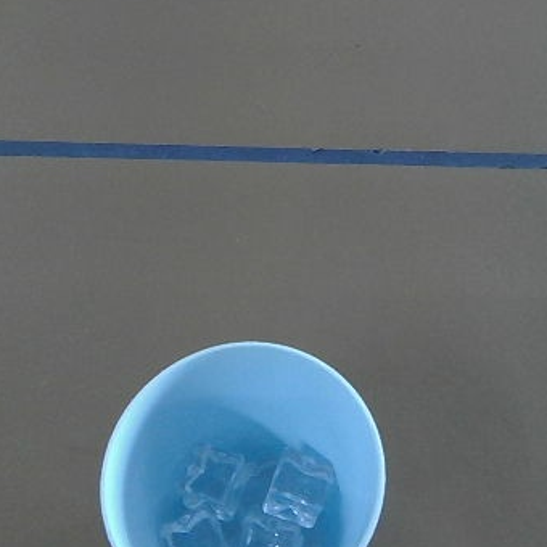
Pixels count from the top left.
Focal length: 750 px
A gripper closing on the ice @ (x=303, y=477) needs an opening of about 0.020 m.
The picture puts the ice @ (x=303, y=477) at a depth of 0.254 m.
